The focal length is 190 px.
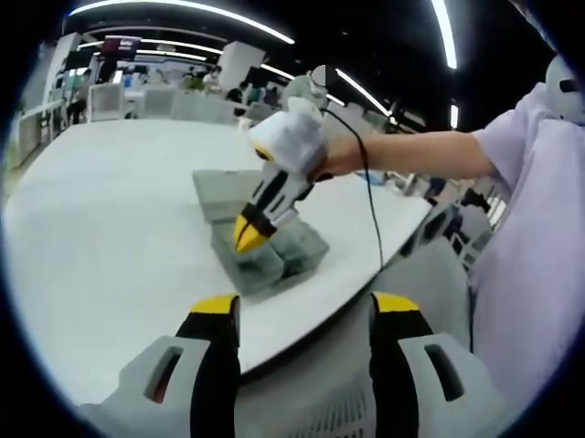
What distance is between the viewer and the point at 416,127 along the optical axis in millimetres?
4374

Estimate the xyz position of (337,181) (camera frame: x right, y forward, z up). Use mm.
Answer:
(169, 868, 150)

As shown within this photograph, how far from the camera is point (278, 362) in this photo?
17.9 cm

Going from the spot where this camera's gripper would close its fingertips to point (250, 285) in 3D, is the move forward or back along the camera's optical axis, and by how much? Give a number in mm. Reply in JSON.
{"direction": "forward", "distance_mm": 103}

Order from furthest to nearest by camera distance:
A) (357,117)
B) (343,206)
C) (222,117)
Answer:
(357,117)
(222,117)
(343,206)

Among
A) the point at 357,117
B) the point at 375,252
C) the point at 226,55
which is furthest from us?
the point at 226,55

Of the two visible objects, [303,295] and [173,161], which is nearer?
[303,295]

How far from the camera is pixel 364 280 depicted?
0.355 m

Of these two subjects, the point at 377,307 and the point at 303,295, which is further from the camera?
the point at 303,295

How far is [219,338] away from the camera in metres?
0.062

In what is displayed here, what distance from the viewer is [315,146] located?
0.200m

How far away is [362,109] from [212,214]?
556.4 cm

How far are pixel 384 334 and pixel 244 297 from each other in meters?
0.213

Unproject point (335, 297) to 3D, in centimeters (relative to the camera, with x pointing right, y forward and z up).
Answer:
(5.8, 29.5, -13.6)

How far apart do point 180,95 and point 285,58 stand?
482.3 centimetres

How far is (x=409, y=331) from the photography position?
6.2cm

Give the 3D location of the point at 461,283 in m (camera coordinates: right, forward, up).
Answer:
(0.210, 0.177, -0.091)

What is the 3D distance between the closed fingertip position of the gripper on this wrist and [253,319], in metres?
0.134

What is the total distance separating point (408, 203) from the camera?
1.088 metres

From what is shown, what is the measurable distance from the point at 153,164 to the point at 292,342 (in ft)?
1.772

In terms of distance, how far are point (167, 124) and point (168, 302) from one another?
39.35 inches

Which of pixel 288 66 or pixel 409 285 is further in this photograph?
pixel 288 66

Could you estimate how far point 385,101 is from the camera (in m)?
4.299

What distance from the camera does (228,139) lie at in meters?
0.844

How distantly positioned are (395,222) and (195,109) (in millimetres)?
1253

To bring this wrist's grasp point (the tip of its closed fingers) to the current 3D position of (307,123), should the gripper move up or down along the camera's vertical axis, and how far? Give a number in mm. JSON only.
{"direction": "up", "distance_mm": 141}

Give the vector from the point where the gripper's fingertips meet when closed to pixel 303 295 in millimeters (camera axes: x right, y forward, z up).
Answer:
(6, 153, -73)
